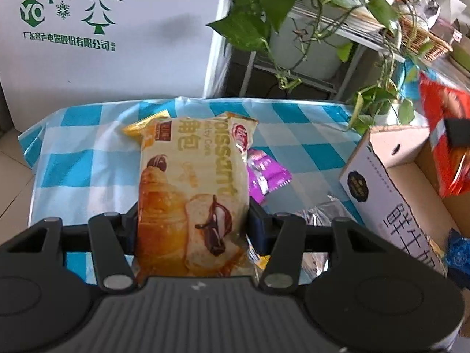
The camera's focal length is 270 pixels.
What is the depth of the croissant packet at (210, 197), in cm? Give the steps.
Actual size ≈ 4.9 cm
Opposite edges: (139, 193), (249, 200)
Apparent size = √((249 − 139)² + (200 − 193)²) = 110 px
Distance = focal length × actual size / apparent size = 270 × 4.9 / 110 = 12.0 cm
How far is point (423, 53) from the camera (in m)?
0.351
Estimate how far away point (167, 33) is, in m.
0.366
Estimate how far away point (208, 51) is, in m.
0.370
